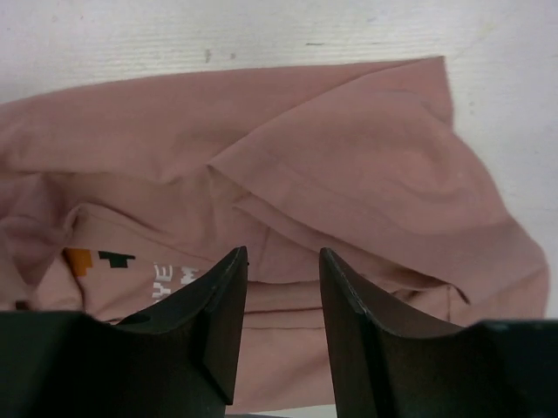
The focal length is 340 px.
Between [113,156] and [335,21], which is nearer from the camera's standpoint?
[335,21]

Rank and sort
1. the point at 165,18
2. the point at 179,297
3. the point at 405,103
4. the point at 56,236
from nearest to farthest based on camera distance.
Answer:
the point at 179,297
the point at 405,103
the point at 165,18
the point at 56,236

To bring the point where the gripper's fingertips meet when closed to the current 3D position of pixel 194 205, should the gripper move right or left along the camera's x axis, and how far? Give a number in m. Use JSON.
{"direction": "left", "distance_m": 0.059}

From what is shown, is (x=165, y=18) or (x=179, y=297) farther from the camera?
(x=165, y=18)

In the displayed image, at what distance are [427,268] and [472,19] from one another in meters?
0.136

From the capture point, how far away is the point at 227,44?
198 mm

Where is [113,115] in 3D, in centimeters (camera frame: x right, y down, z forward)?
(-10.9, -6.3, 21.5)

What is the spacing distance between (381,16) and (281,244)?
0.456 ft

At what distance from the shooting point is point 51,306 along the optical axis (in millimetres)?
261

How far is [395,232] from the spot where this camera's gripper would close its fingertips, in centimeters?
6.7

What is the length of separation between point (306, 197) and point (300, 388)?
0.525ft

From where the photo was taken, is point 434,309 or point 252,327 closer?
point 434,309

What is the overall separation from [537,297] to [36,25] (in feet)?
1.116

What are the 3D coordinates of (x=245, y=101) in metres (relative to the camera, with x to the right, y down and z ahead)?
(-0.024, -0.068, 0.205)

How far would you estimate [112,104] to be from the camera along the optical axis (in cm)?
21.3

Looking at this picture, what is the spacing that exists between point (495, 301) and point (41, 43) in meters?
0.316

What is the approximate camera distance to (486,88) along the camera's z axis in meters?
0.191

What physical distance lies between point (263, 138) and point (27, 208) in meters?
0.152

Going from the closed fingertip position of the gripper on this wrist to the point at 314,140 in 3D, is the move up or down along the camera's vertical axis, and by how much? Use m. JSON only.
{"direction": "up", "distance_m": 0.060}

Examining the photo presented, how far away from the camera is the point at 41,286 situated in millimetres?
257

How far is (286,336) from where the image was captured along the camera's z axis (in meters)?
0.250

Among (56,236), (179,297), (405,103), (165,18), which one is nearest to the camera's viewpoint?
(179,297)

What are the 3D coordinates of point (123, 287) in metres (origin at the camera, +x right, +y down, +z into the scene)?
(-0.120, 0.054, 0.252)

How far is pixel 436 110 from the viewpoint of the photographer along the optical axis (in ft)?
0.640

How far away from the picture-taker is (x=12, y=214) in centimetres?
20.3

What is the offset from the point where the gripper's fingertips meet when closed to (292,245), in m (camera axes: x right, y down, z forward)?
(0.005, 0.000, 0.053)

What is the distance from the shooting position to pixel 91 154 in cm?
22.4
